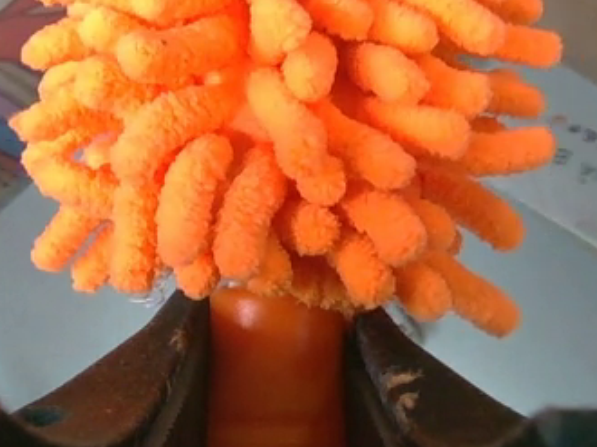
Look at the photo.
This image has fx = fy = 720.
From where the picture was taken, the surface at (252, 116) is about 10.8 centimeters away.
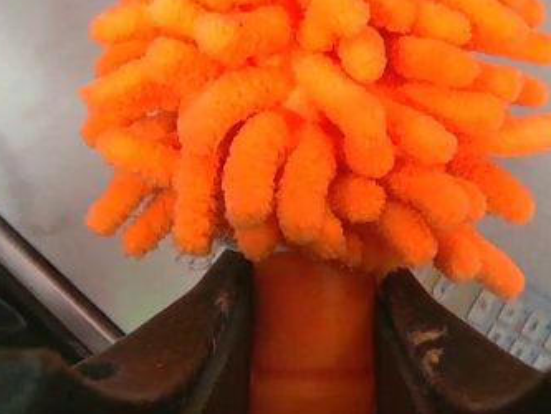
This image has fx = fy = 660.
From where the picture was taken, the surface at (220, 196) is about 10.6 centimeters away.
